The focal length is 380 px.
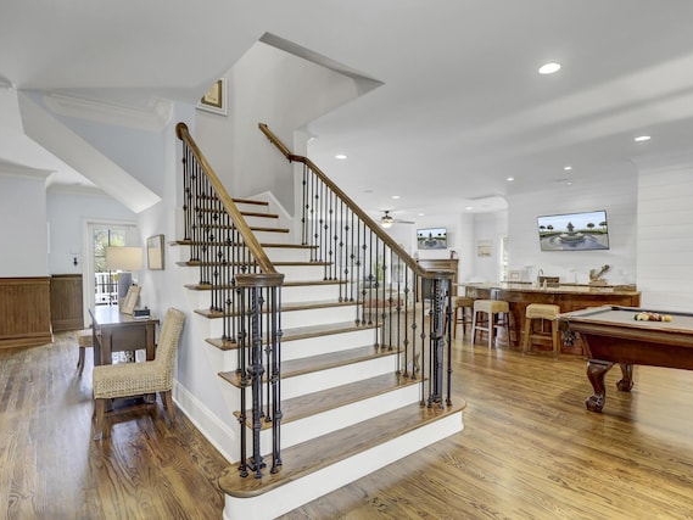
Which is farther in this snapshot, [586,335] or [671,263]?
[671,263]

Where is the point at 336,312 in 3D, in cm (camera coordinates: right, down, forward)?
(-9, 49, 361)

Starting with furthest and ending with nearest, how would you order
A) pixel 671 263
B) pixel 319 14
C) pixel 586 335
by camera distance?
pixel 671 263
pixel 586 335
pixel 319 14

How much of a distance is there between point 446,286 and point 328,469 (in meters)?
1.64

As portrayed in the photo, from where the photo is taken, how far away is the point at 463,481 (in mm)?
2367

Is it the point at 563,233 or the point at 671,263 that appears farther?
the point at 563,233

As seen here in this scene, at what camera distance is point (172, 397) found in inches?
142

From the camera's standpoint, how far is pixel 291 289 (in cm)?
368

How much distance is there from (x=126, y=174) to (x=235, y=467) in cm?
308

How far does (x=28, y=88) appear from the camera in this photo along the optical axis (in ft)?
11.1

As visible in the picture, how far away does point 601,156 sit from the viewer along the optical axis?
17.8 feet

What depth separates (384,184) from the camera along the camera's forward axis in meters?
7.64

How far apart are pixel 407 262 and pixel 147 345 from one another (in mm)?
2733

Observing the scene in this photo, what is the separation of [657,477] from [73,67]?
16.4 ft

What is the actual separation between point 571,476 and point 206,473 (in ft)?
7.61

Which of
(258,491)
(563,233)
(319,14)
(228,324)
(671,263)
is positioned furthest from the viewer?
(563,233)

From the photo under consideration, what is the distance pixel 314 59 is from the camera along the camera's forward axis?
3.00m

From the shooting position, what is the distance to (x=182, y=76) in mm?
3193

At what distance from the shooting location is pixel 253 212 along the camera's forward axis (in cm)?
480

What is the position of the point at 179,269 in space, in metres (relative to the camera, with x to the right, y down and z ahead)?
(-1.48, 0.09, 3.48)

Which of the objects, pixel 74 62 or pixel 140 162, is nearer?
pixel 74 62

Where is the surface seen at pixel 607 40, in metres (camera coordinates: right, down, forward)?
(1.80, -1.51, 2.59)

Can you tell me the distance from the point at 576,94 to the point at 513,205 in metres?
5.36
